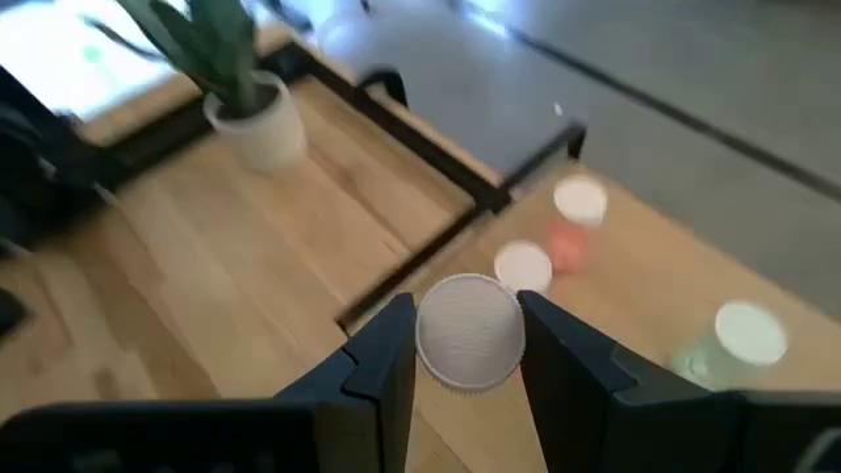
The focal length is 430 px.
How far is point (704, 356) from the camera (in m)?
0.190
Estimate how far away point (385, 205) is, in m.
0.486
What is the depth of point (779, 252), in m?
1.336
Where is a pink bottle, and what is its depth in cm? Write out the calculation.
Pixel: (580, 191)
Endpoints: (554, 221), (598, 227)
Span in pixels = sqrt((598 - 554)**2 + (227 - 221)**2) = 44 px
Real span ~ 2.2 cm
Distance from the camera = focal length * real span / span in pixels = 430 * 2.2 / 44 = 21.5 cm
